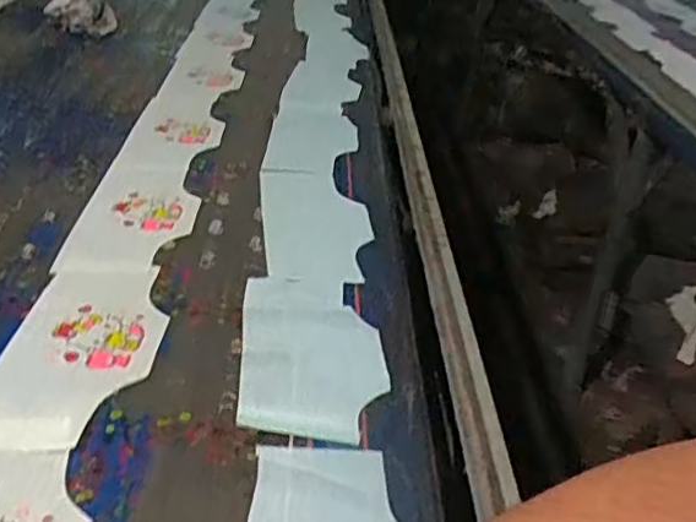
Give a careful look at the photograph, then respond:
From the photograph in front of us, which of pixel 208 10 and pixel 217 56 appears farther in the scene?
pixel 208 10

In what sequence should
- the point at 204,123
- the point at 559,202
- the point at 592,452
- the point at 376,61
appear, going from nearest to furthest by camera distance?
the point at 204,123
the point at 376,61
the point at 592,452
the point at 559,202

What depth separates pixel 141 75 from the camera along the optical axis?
1324mm

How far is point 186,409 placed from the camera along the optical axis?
63.5cm

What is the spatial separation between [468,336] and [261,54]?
948 millimetres

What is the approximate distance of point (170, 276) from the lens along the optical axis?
0.810 metres

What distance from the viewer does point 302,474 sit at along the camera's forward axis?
57.9 cm

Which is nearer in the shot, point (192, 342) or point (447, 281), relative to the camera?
point (192, 342)

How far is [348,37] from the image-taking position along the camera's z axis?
163.3 cm

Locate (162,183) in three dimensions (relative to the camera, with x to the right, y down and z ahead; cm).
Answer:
(-24.8, -10.4, 98.9)

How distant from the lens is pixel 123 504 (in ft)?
1.785

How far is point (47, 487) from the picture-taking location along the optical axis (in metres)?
0.553

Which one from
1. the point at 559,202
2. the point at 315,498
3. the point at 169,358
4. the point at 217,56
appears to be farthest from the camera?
the point at 559,202

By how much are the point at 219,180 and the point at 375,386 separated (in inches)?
17.71

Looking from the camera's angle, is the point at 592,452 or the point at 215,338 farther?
the point at 592,452

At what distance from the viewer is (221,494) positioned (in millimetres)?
561

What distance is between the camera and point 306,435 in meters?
0.618

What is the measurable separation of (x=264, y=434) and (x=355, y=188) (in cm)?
51.8

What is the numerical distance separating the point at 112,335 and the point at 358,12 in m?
1.365

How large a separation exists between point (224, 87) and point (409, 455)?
2.973ft

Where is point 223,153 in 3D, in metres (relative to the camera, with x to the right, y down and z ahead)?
(-0.184, -0.159, 1.094)

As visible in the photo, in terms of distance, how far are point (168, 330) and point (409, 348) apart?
0.242 metres

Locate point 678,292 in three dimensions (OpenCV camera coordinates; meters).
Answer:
(0.842, 0.080, 1.858)
